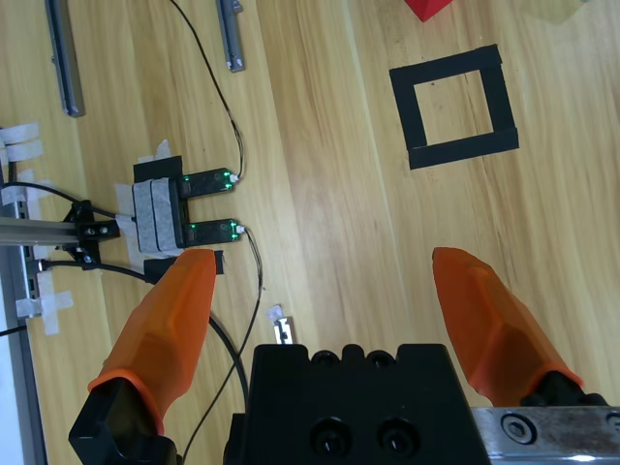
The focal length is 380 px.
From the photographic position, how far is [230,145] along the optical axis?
395 millimetres

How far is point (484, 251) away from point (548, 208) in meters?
0.07

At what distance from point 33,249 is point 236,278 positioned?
0.791 feet

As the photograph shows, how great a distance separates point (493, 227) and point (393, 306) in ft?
0.40

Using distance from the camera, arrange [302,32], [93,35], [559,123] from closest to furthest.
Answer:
1. [559,123]
2. [302,32]
3. [93,35]

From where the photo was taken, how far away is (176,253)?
0.39 meters

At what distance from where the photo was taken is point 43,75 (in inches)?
16.84

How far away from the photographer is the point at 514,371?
99mm

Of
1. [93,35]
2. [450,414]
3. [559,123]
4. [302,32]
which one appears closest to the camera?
[450,414]

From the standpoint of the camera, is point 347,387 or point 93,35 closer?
point 347,387

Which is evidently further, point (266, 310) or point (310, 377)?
point (266, 310)

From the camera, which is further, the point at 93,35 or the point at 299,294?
the point at 93,35

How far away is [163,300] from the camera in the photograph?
0.11 m

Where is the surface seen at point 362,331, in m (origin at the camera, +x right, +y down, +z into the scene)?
(0.052, 0.089, 0.372)

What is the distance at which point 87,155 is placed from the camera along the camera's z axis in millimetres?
418

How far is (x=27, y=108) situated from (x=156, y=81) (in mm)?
160

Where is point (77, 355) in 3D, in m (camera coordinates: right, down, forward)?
(-0.258, 0.127, 0.416)

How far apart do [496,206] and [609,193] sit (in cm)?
9.9

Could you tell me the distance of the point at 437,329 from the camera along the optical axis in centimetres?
36.3

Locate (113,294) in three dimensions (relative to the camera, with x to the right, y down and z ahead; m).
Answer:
(-0.213, 0.059, 0.411)

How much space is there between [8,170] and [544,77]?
57.8 centimetres

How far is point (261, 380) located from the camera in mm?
75

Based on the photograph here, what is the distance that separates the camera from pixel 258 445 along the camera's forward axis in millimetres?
63
